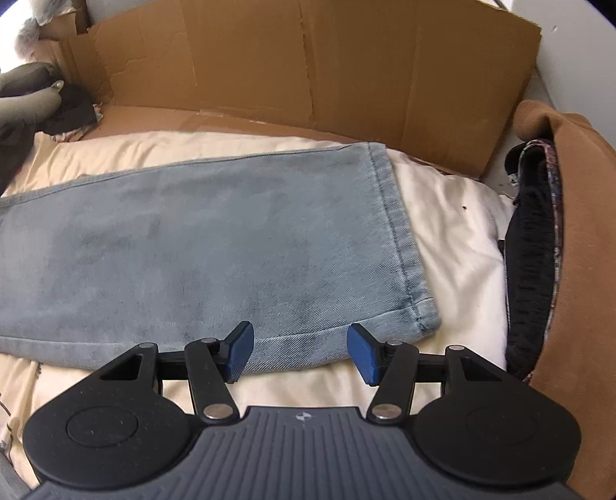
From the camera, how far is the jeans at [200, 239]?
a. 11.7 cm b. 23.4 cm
b

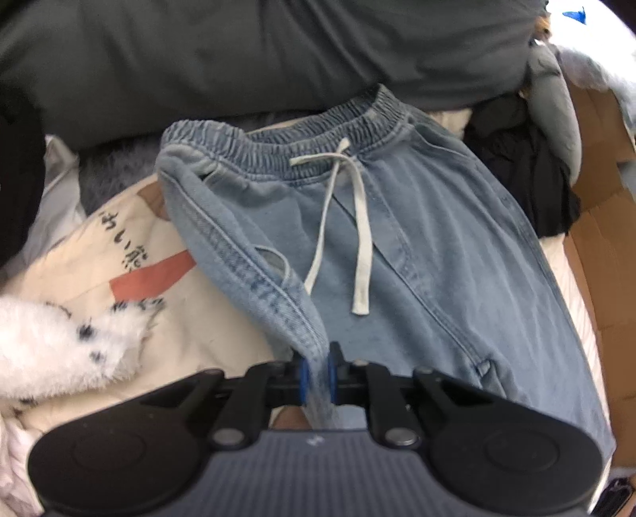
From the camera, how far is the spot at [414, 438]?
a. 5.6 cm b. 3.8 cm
a

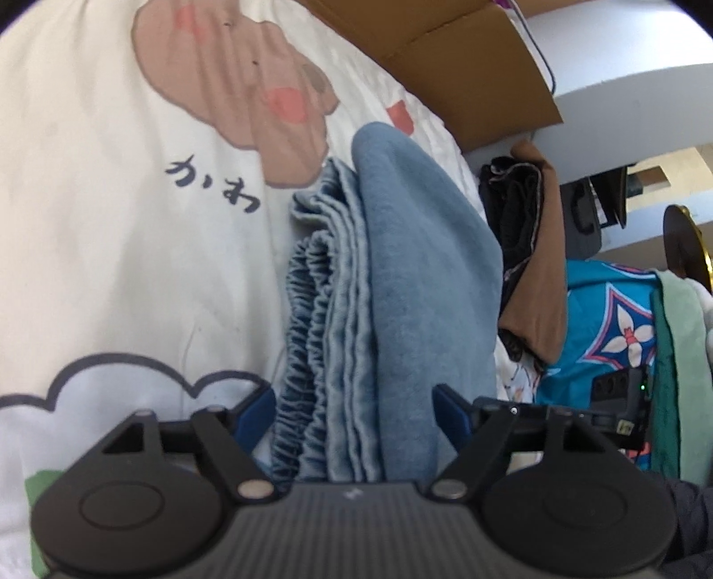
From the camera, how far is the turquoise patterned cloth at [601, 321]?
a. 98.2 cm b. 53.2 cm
b

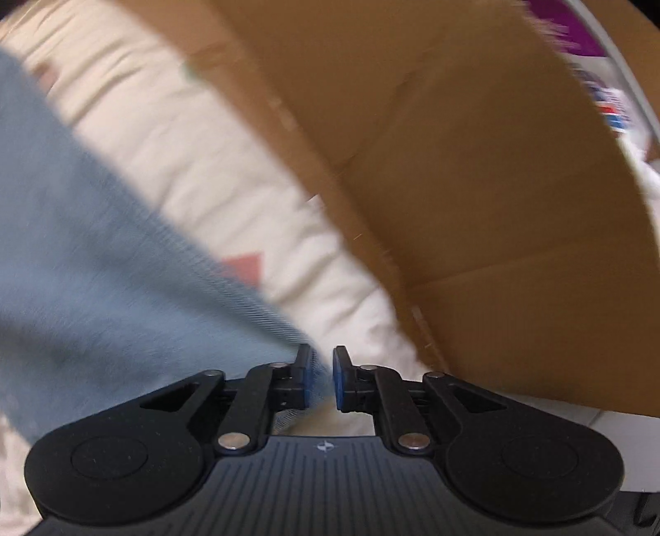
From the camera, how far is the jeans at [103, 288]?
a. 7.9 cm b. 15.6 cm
b

